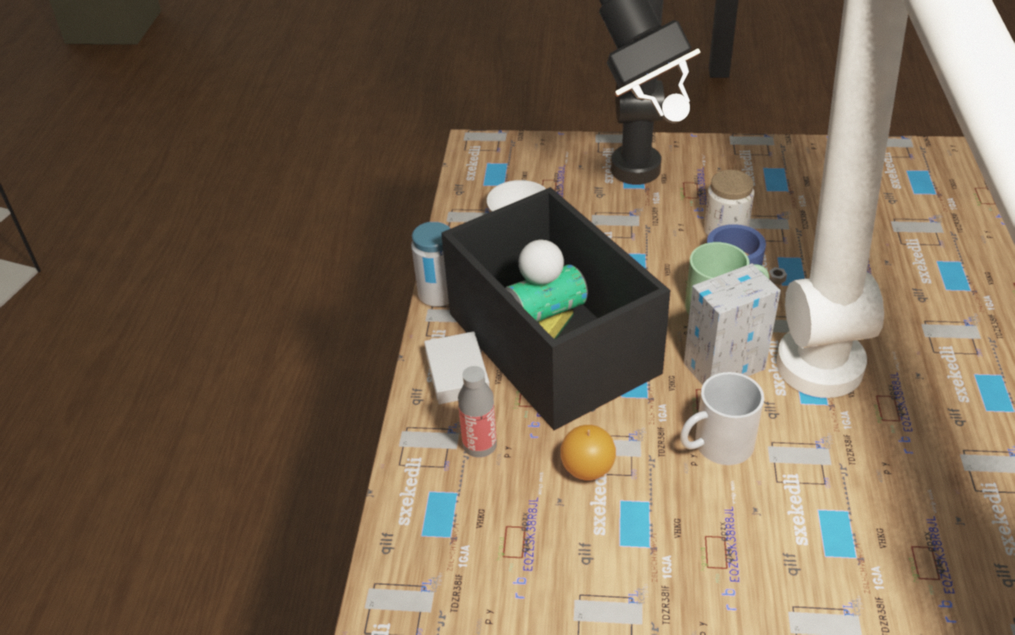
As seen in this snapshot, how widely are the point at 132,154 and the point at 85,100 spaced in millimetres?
413

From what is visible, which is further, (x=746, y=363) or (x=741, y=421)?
(x=746, y=363)

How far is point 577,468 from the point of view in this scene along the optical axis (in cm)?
137.7

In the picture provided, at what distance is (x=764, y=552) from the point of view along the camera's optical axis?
1.32m

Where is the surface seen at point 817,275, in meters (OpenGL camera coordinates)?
(0.428, 0.058, -1.419)

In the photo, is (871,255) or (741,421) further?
(871,255)

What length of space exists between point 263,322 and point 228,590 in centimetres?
77.2

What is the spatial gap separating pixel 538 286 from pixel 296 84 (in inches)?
85.21

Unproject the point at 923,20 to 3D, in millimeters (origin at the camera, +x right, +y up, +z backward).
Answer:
(420, 300, -1038)

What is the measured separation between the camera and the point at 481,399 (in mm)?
1379

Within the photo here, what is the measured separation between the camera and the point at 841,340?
1.45 m

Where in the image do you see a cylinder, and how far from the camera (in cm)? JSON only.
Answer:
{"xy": [675, 108], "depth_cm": 146.5}

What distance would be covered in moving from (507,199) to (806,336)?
25.40 inches

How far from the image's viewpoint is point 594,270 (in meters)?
1.59

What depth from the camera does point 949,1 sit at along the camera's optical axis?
1015 mm

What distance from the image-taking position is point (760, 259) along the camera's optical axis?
5.529ft

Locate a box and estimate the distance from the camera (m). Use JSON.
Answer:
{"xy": [452, 363], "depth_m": 1.550}

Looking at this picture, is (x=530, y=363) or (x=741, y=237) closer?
(x=530, y=363)

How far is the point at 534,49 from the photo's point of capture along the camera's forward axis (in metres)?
3.54
